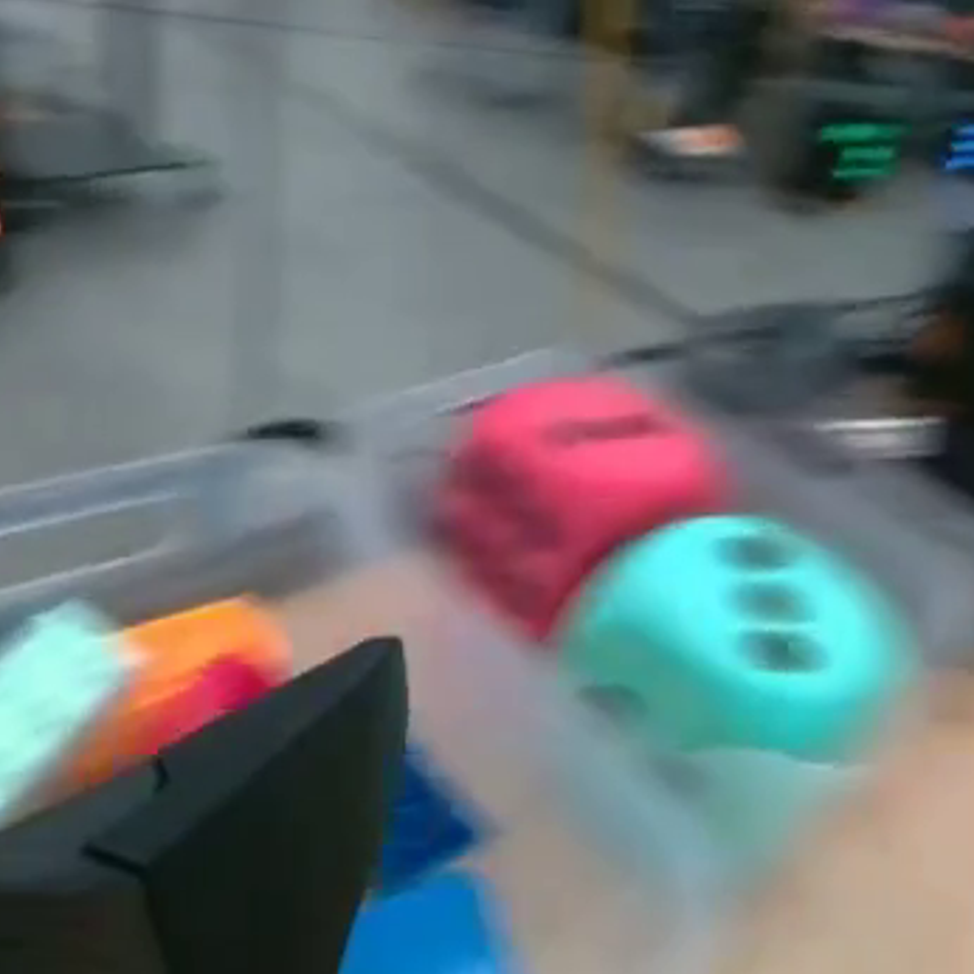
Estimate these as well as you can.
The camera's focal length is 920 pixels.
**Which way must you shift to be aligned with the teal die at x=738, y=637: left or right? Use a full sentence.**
To line up with the teal die at x=738, y=637, the gripper must shift right.

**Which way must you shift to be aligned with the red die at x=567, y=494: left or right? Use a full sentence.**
To line up with the red die at x=567, y=494, the gripper must shift left.

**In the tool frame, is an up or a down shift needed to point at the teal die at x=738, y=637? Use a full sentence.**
In the gripper frame, pointing straight at the teal die at x=738, y=637 requires the gripper to move down.

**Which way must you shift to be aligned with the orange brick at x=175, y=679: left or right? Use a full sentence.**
To line up with the orange brick at x=175, y=679, the gripper must shift left.

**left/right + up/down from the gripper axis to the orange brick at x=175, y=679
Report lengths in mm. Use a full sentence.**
To line the gripper up with the orange brick at x=175, y=679 in its own frame, it should move 139 millimetres to the left and 83 millimetres down.

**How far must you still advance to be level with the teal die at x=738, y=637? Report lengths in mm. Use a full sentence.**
In the gripper's forward direction, the gap from the tips to the teal die at x=738, y=637 measures 132 millimetres.

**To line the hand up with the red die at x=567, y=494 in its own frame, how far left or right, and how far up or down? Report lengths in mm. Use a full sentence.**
In the gripper's own frame, pointing the fingers straight at the red die at x=567, y=494 calls for a shift of 27 millimetres to the left and 45 millimetres down.

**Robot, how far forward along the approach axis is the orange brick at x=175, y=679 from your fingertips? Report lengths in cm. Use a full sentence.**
Projected onto the approach axis, the distance from the fingertips to the orange brick at x=175, y=679 comes to 13.4 centimetres.

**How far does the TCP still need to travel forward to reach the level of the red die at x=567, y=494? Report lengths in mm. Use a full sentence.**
The axial distance from the jaws to the red die at x=567, y=494 is 190 millimetres.

